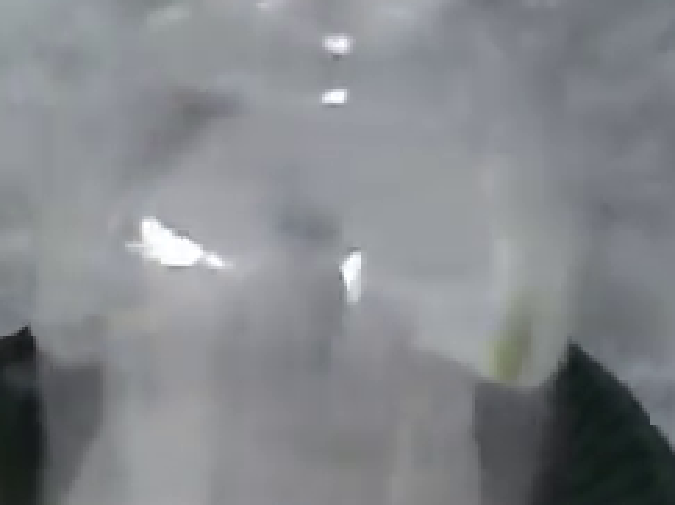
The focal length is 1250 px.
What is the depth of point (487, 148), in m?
0.114
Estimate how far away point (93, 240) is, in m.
0.118
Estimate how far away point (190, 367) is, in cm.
12.1
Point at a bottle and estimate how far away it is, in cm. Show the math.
Position in the image: (309, 242)
Edge pixels: (41, 297), (565, 315)
Size in pixels = √((565 - 41)² + (315 - 297)²) = 524 px
True size ≈ 5.1 cm
Depth = focal length × true size / size in pixels = 1250 × 5.1 / 524 = 12.2 cm
